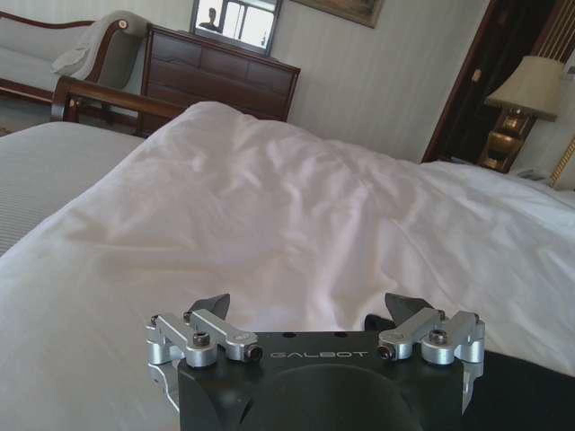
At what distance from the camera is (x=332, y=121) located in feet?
11.31

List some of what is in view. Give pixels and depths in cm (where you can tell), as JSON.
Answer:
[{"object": "black clothes", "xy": [530, 395]}, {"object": "white duvet", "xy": [296, 215], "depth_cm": 56.4}]

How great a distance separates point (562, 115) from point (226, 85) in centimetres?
230.2

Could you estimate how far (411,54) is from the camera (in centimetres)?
327.7

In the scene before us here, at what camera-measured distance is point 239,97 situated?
9.100 feet

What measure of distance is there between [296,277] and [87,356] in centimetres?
24.0

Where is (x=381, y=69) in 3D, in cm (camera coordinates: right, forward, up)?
(86.0, 330.1, 141.3)

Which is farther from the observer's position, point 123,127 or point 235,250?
point 123,127

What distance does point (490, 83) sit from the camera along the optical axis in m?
3.23

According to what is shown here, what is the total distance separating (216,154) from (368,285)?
43.6cm

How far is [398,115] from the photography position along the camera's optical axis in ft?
11.47

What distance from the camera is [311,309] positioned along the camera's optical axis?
0.35m

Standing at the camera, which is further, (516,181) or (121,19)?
(121,19)

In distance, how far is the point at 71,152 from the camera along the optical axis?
1.02 m

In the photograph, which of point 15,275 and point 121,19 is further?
point 121,19

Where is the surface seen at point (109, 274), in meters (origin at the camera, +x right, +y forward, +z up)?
(-0.135, 0.265, -0.041)

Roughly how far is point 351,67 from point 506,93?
4.756 ft

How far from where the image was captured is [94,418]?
171mm
